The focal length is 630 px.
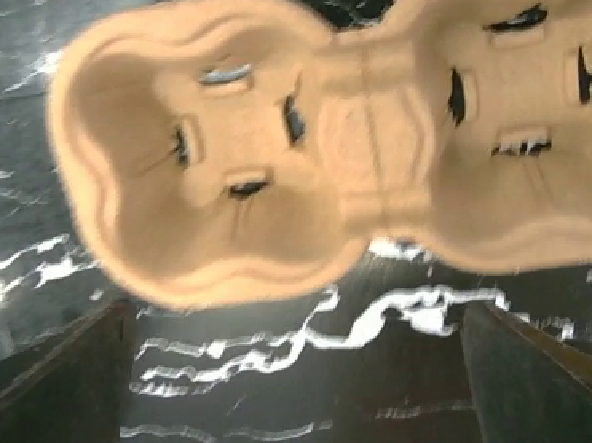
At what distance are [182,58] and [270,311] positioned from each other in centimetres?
12.5

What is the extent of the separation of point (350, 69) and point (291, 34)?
2.1 centimetres

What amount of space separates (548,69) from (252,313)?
0.156 metres

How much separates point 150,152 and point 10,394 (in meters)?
0.153

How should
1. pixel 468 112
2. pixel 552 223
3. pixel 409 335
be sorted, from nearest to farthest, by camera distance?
pixel 552 223, pixel 468 112, pixel 409 335

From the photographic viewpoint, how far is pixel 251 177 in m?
0.249

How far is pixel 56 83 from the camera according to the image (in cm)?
20.2

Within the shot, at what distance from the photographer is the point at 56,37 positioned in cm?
23.8

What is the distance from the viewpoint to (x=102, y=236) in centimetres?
22.1

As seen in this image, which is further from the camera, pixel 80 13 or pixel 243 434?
pixel 243 434

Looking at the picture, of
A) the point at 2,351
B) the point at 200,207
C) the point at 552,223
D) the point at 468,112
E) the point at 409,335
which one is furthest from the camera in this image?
the point at 2,351

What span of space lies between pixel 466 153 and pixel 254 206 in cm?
8.4

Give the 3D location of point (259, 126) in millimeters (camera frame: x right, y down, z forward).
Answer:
(-14, -37, 243)

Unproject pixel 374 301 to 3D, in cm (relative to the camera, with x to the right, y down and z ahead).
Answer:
(3.4, 3.5, 27.2)

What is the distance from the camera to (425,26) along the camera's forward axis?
191mm

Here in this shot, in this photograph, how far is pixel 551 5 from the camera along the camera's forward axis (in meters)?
0.191

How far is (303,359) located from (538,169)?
5.24 inches

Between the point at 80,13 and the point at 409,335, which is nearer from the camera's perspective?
the point at 80,13

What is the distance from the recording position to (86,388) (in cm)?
11.2

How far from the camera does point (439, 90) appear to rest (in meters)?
0.213

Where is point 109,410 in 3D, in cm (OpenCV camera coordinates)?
(-3.7, 3.8, 12.5)

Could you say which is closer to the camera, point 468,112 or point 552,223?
point 552,223

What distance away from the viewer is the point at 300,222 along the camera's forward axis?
0.772 ft
